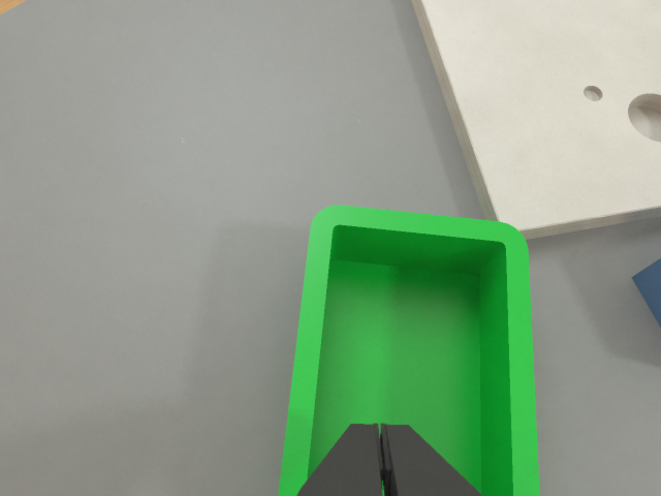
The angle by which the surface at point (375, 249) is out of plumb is 0 deg.
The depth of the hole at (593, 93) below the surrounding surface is 0.003 meters.
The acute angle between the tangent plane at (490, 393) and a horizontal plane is 90 deg.
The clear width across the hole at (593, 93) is 0.008 meters.
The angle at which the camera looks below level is 67 deg.
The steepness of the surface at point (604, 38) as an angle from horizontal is 0 deg.
